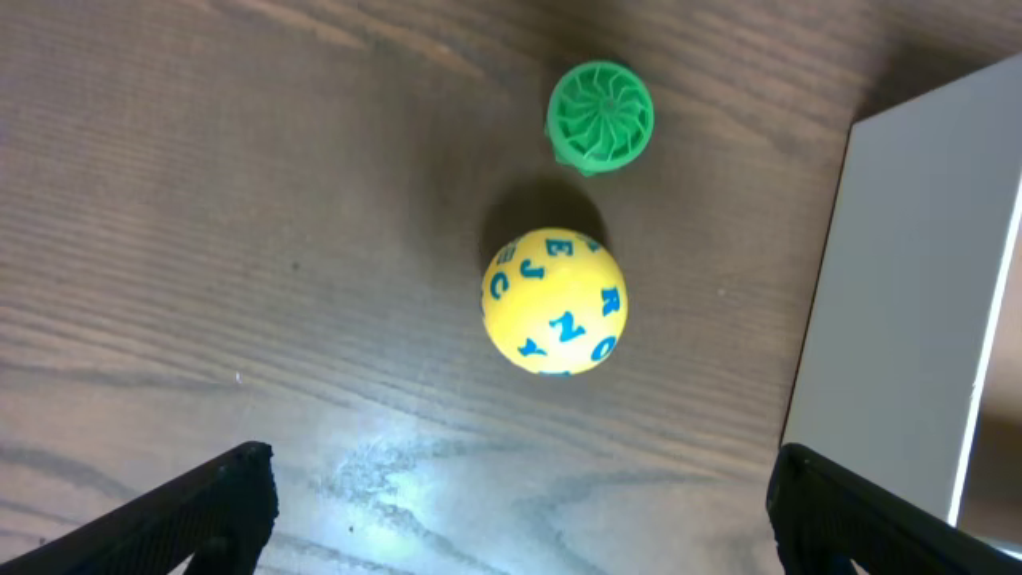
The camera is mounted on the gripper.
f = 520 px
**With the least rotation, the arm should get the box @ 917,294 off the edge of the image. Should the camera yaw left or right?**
left

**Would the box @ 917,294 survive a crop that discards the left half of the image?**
yes

